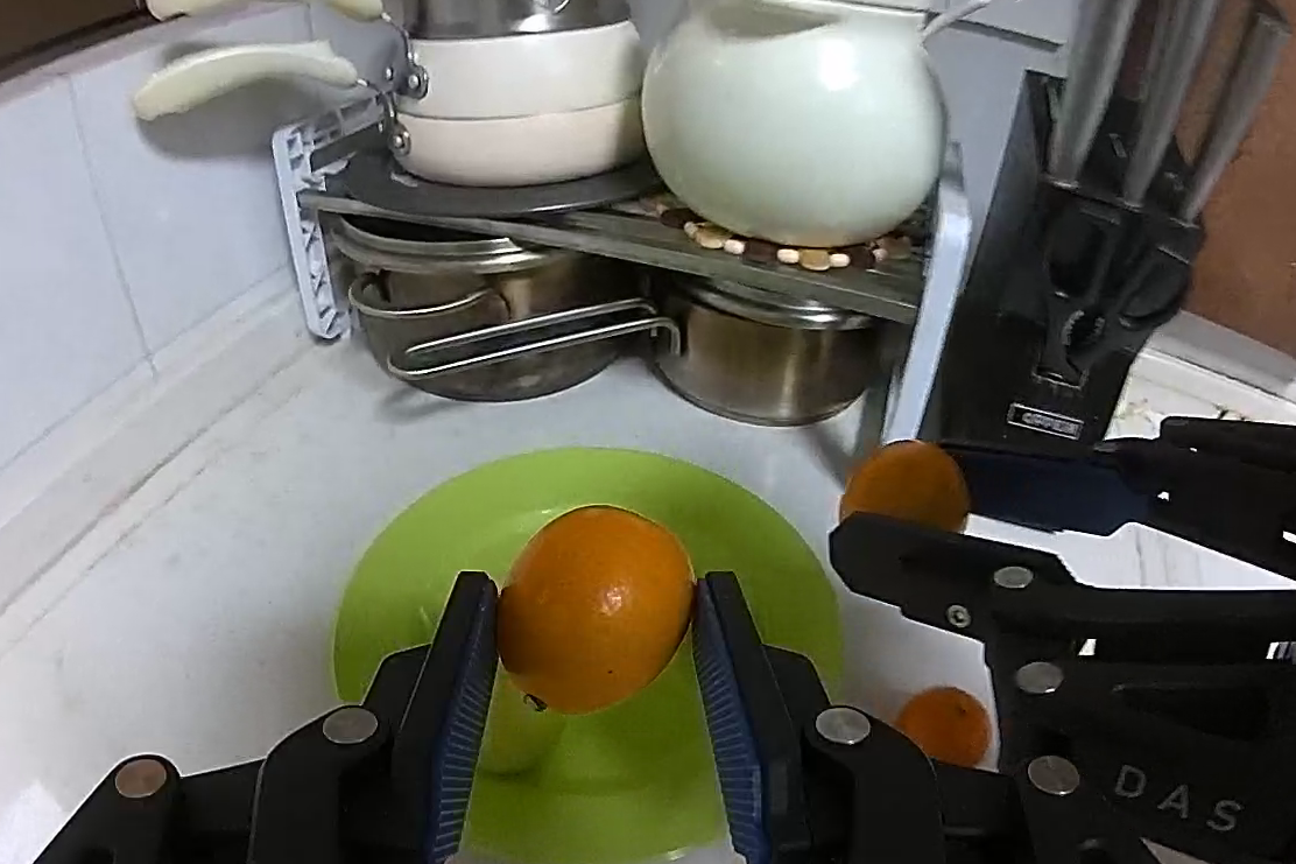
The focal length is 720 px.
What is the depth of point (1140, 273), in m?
0.238
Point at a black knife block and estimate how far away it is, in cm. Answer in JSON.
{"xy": [1033, 362], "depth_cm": 31.5}
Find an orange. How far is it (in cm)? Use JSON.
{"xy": [599, 594], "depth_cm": 10.8}
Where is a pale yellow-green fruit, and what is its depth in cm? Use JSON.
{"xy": [521, 730], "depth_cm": 23.7}
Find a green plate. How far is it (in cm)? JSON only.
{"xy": [625, 788], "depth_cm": 24.4}
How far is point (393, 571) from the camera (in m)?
0.320
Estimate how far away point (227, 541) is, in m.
0.353
